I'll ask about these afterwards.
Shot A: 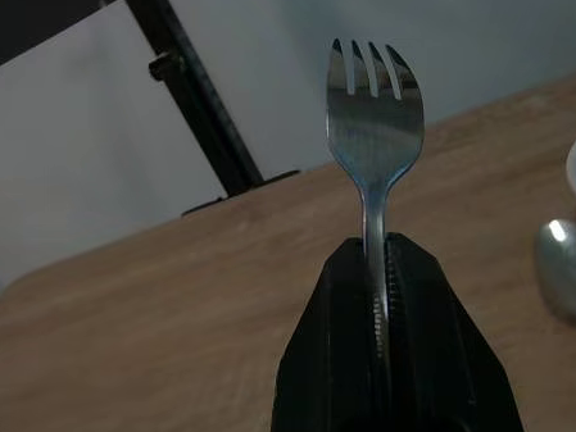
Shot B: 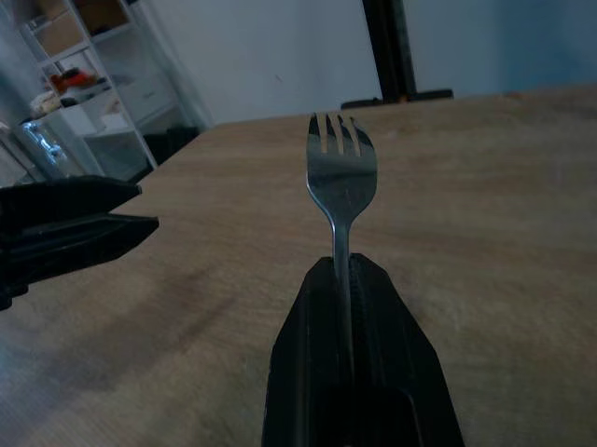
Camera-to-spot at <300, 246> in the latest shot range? 27.1 cm
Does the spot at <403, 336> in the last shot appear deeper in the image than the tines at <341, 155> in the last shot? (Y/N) N
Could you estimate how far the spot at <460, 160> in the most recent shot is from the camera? 28.4 cm
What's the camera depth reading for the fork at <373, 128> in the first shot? 12.0 cm
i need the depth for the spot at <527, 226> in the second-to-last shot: 29.5 cm
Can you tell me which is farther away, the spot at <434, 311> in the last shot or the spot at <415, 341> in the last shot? The spot at <434, 311> in the last shot
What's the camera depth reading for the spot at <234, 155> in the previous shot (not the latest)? 98.4 cm
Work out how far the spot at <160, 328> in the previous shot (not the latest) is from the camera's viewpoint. 39.7 cm
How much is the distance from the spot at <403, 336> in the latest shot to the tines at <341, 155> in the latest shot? 7.0 cm
